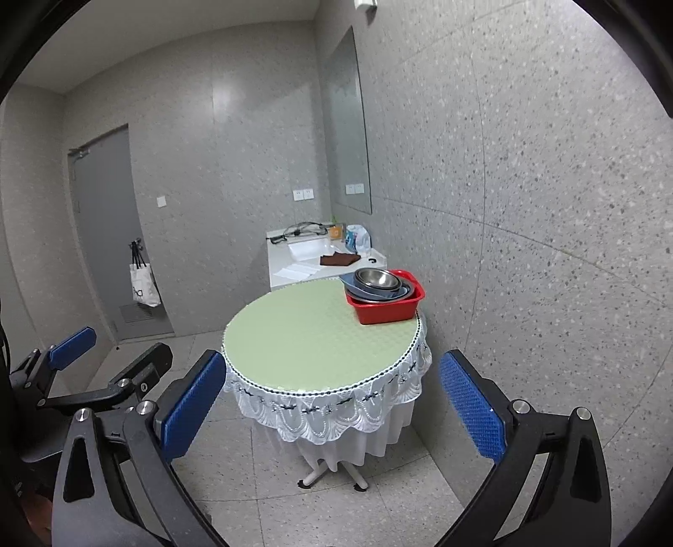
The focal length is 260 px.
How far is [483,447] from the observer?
6.9 centimetres

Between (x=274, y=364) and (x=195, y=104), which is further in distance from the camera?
(x=195, y=104)

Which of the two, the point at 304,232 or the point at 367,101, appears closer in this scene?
the point at 367,101

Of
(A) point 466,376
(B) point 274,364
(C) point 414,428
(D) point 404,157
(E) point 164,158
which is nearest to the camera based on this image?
(A) point 466,376

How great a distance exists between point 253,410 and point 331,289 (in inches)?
19.45

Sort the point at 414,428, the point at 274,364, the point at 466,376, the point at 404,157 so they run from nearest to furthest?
1. the point at 466,376
2. the point at 274,364
3. the point at 404,157
4. the point at 414,428

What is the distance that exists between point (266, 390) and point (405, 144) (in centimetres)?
92.8

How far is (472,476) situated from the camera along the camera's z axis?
0.69 metres

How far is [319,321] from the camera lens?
742mm

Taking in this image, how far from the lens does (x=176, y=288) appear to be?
1849mm

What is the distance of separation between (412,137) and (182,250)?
5.762ft

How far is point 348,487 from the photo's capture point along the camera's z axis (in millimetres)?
928

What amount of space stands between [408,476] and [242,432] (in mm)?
932

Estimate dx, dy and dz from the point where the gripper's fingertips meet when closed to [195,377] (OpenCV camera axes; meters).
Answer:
(-0.057, 0.005, -0.039)

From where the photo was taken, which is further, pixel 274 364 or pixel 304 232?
pixel 304 232

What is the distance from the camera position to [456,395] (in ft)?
0.32

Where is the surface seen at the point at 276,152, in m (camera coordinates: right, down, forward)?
(-0.404, -0.917, 1.722)

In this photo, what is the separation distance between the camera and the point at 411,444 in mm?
1117

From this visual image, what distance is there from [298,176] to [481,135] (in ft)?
4.97

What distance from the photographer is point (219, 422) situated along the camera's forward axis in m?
1.27

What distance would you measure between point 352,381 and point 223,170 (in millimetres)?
1723

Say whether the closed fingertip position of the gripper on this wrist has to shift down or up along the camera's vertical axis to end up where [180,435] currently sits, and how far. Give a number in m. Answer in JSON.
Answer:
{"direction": "down", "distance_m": 0.021}

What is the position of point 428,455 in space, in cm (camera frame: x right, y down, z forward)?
(49.6, 91.5, 103.6)

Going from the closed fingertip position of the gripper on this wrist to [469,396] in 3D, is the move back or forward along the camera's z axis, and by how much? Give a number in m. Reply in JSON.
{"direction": "back", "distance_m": 0.042}

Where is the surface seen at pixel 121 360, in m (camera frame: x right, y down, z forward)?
(-1.877, 0.741, 1.661)

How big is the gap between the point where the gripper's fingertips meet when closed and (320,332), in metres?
0.58

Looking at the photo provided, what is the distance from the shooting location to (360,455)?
622mm
